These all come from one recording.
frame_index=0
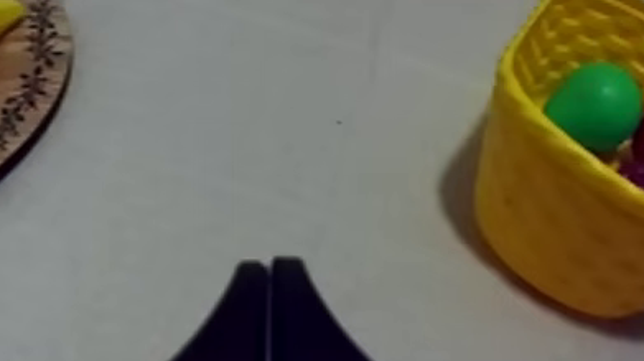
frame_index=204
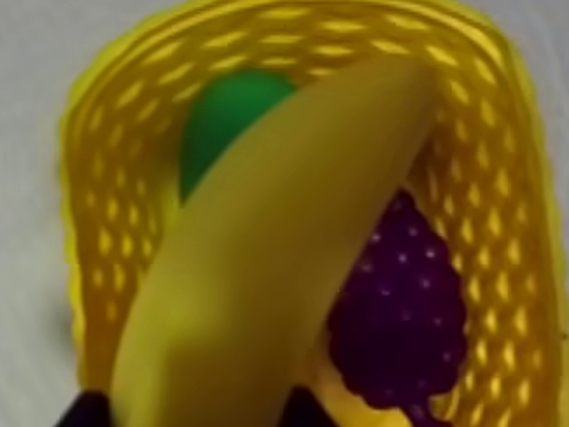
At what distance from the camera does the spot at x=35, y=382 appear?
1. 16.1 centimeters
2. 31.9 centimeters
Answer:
2
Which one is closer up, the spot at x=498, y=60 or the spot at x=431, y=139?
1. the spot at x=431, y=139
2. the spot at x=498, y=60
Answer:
2
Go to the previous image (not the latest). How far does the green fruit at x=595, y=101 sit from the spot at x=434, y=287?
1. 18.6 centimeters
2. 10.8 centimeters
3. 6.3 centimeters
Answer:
1
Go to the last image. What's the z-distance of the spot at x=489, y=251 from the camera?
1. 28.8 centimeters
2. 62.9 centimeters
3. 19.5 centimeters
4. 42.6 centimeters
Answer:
1
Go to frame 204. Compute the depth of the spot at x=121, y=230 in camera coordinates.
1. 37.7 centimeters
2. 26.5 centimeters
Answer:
2
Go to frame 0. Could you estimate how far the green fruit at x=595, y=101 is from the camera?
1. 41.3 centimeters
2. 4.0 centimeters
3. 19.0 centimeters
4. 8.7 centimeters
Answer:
1
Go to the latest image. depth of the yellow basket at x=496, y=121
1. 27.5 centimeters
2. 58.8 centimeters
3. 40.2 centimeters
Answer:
1
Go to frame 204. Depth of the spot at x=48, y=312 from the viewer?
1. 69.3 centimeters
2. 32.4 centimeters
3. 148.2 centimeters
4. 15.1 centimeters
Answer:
2
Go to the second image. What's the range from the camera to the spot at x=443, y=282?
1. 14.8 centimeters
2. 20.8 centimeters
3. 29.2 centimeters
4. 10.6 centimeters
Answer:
3
